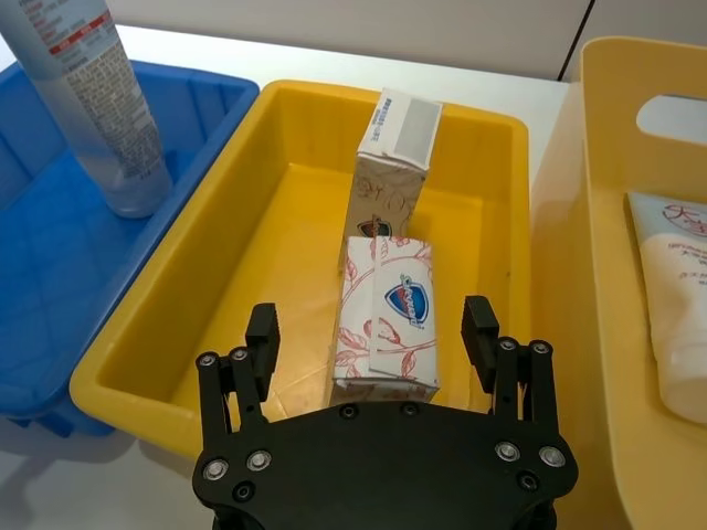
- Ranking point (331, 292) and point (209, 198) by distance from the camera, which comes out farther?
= point (331, 292)
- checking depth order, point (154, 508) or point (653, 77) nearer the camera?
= point (154, 508)
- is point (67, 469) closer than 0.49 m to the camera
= yes
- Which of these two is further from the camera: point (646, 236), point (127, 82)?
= point (646, 236)
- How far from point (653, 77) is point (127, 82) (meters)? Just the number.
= 0.312
